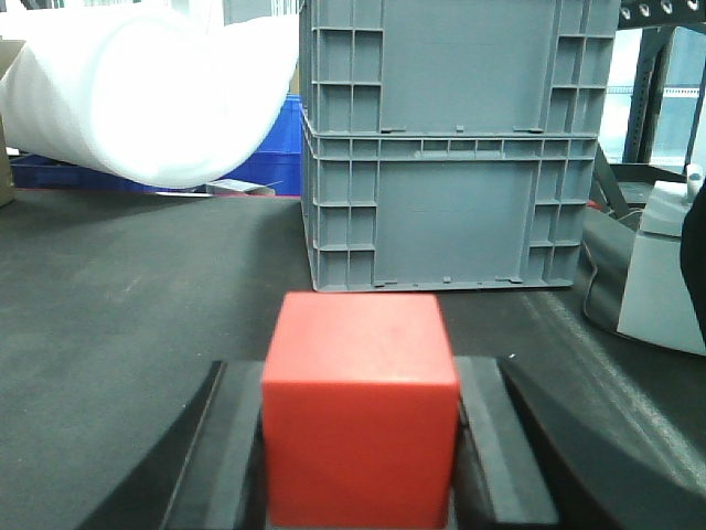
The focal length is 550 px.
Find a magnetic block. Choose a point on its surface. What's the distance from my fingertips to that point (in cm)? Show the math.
Where the fingertips would meet: pixel (352, 383), depth ≈ 12.0 cm
Magnetic block: pixel (361, 409), depth ≈ 8.9 cm
Forward = object depth − fingertip depth = 8.9 − 12.0 = -3.1 cm
Right of the fingertips ≈ 0.1 cm
Down from the fingertips ≈ -0.4 cm
Distance = √(forward² + right² + down²) = √((-3.1)² + 0.1² + (-0.4)²) = 3.1 cm
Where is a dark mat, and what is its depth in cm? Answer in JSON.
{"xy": [132, 331], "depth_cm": 67.1}
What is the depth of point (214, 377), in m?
0.11
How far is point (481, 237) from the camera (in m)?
0.79
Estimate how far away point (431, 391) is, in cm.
8.7
